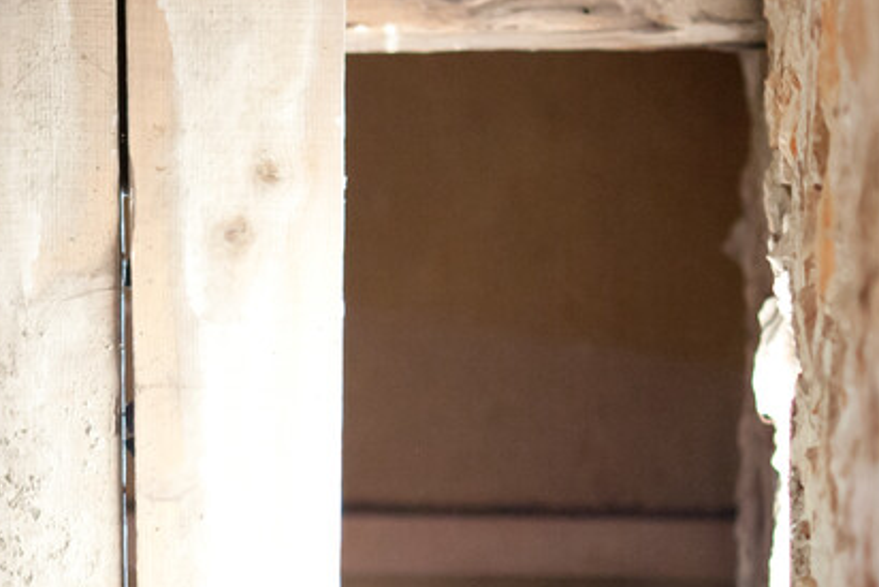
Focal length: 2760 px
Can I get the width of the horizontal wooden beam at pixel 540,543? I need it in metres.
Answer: 0.07 m
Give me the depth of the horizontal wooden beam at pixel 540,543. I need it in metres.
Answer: 3.01 m
